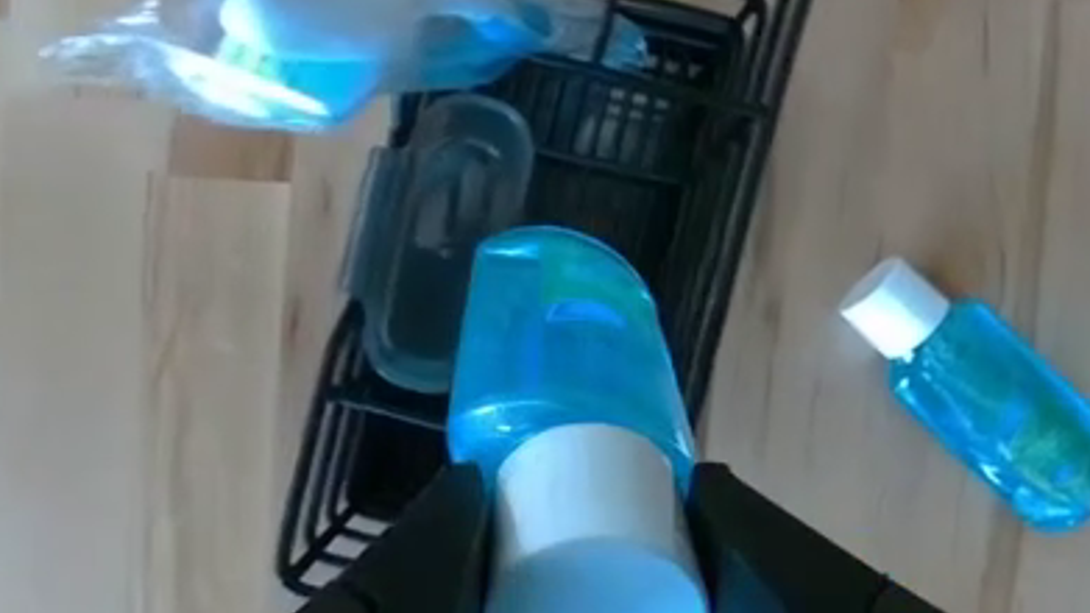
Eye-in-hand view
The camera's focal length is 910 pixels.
Q1. In terms of actual size, which is smaller: the white cap at (893,305) or the bottle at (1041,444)?
A1. white cap

Q2. In which direction, left or right, would the white cap at (893,305) need to slide to be horizontally centred in this wrist-camera image?
A2. left

Q3. In camera terms, the target is the white cap at (893,305): what left/right, up/down and forward/back move should the bottle at (1041,444) make to get there? [meters]
A3. left: 0.041, up: 0.039, forward: 0.002

